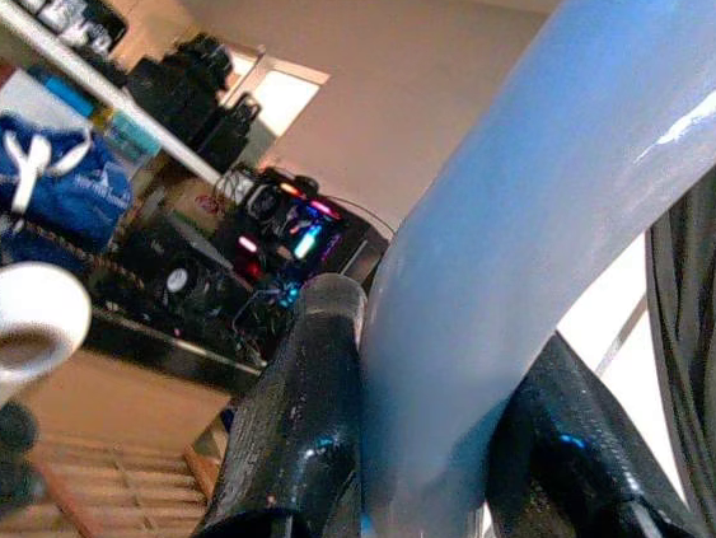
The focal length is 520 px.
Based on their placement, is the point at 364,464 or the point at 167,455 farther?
the point at 167,455

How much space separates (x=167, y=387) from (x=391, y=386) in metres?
0.955

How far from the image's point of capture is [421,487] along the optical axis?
69mm

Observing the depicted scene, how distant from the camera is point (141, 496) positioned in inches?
31.98

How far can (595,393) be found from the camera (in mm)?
60

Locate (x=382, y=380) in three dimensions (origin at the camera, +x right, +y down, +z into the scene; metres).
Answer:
(0.003, 0.014, 0.066)

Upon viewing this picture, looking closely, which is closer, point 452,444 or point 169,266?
point 452,444

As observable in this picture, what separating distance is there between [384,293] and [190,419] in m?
1.037

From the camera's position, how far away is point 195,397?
991 millimetres

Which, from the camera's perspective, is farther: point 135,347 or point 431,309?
point 135,347

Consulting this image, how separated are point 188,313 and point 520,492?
3.210 ft

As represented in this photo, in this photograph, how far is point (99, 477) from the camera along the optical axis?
78.9 cm

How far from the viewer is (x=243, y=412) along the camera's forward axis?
66 mm

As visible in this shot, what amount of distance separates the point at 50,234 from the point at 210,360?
357mm

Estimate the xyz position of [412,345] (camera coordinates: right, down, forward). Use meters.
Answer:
(0.007, 0.009, 0.063)

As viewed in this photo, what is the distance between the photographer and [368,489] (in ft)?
0.235

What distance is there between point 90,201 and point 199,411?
0.448 m

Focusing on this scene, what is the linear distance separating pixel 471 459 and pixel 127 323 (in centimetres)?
84.2

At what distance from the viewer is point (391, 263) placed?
0.065m

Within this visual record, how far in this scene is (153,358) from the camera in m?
0.870

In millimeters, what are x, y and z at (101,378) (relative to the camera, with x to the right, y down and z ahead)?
(-413, 176, 837)
